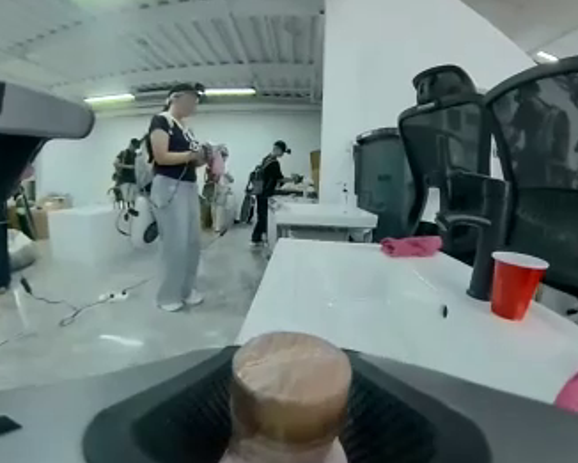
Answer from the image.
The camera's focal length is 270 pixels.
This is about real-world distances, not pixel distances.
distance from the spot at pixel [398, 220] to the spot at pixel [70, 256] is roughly 10.7 ft
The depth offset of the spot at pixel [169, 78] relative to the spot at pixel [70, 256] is 4.4 ft.
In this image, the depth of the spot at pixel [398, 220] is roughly 5.4 ft.
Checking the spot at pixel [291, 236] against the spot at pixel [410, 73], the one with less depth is the spot at pixel [291, 236].
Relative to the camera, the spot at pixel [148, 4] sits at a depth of 6.9 ft.
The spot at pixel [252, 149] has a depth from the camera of 15.5 ft.
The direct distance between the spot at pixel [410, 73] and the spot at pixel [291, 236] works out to 7.8 ft.
